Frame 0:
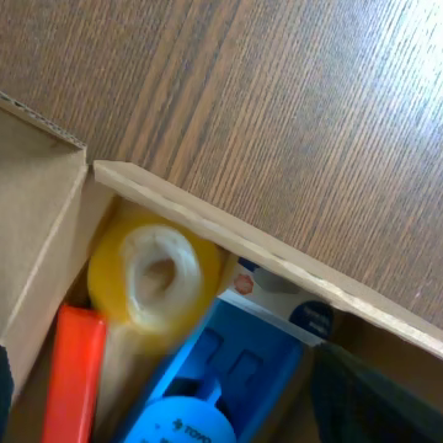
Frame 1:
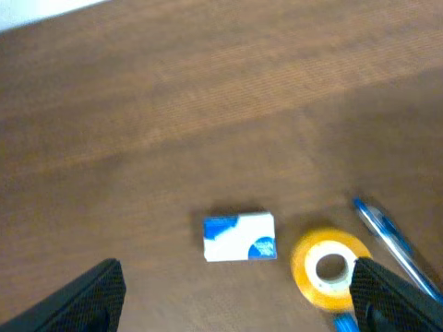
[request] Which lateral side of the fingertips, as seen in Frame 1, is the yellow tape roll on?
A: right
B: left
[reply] A: right
